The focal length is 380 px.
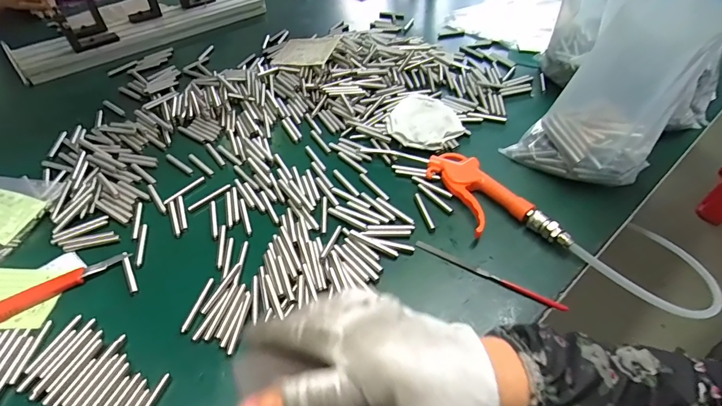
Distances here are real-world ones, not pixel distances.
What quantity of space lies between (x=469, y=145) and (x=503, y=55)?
0.29 m

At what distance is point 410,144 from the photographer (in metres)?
0.53

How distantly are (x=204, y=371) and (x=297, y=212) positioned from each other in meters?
0.19

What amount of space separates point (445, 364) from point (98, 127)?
0.61 meters

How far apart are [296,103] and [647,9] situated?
1.536 feet

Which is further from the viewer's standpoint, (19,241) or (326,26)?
(326,26)

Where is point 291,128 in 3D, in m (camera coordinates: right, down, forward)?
(-0.106, -0.114, 0.583)

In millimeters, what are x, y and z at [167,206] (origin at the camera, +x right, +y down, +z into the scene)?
(-238, 5, 472)

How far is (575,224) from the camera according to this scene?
1.596ft

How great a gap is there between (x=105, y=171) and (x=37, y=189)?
0.08 meters

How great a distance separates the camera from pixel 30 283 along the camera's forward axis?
1.328 feet

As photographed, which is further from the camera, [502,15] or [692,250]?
[692,250]

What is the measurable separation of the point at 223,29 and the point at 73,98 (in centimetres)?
33.3

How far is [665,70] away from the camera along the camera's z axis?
1.250ft

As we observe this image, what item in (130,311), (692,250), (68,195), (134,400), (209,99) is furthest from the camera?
(692,250)

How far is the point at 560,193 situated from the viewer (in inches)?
19.17

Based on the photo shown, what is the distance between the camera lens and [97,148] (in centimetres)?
54.1

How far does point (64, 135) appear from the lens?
1.879 ft

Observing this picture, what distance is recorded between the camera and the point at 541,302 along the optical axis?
374 millimetres

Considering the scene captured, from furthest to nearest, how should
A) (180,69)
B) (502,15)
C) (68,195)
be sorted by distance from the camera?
1. (502,15)
2. (180,69)
3. (68,195)

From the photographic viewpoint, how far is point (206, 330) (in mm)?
359

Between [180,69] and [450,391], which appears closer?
[450,391]

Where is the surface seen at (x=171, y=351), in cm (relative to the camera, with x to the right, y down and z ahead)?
(-17.2, 13.5, 34.9)
